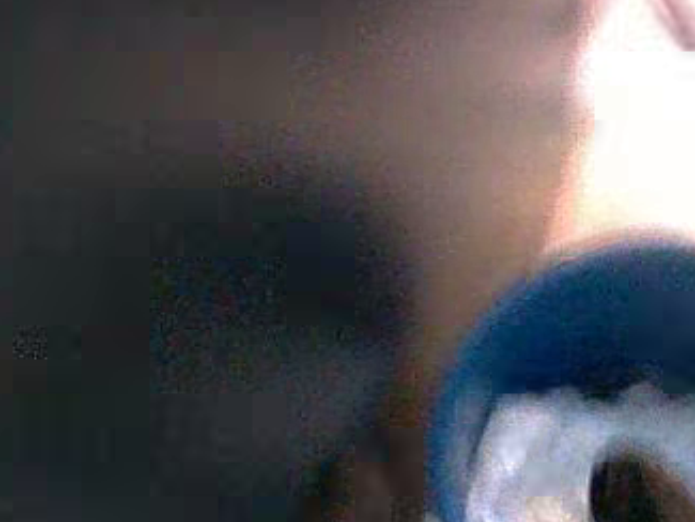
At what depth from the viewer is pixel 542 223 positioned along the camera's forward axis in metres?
0.832

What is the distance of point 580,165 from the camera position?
0.912 m

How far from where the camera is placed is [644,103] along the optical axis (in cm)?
94.0

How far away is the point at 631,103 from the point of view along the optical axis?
943 mm

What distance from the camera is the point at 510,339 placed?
568 millimetres

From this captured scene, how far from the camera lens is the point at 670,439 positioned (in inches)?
23.24

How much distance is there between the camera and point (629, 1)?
40.37 inches

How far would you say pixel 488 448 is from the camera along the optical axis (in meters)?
0.573
